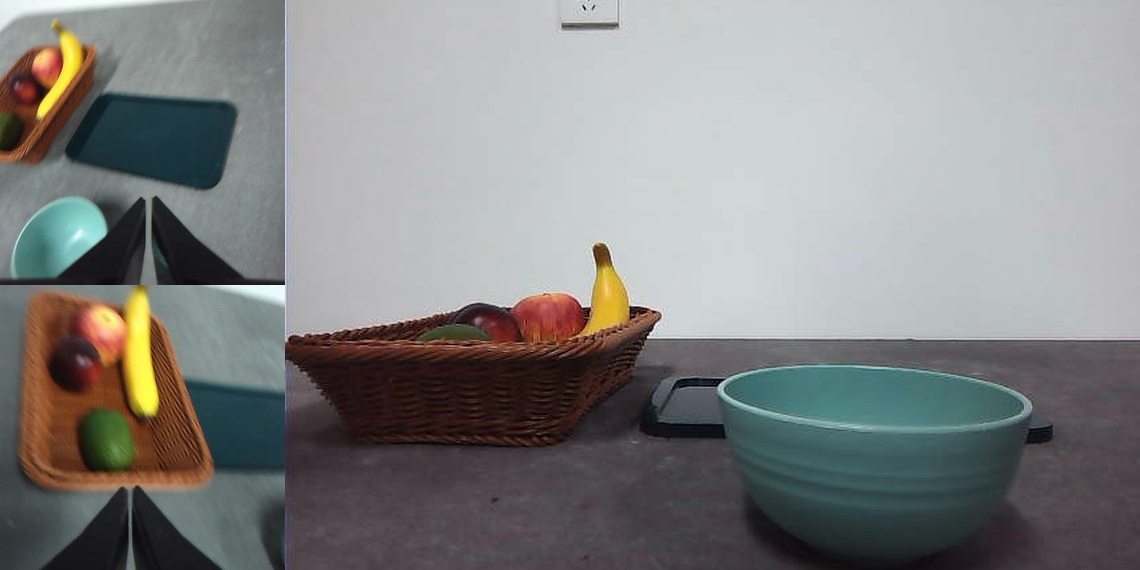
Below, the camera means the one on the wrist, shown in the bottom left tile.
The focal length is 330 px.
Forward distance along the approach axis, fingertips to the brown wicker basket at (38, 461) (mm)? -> Around 143 mm to go.
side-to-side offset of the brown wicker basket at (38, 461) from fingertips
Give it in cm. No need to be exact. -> That's 8 cm to the left.
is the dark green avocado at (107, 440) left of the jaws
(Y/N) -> Y
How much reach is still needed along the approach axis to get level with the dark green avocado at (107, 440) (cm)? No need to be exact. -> 19 cm more.
